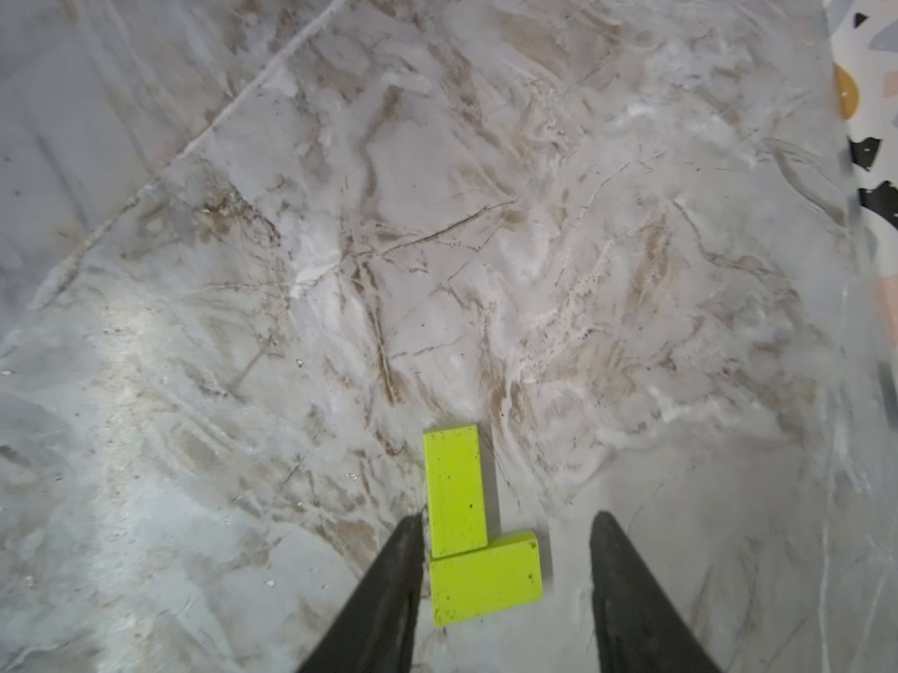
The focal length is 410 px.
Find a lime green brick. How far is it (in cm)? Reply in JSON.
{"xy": [482, 582], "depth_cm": 22.0}
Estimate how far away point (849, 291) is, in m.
0.330
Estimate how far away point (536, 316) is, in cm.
26.3
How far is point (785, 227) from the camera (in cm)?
32.2
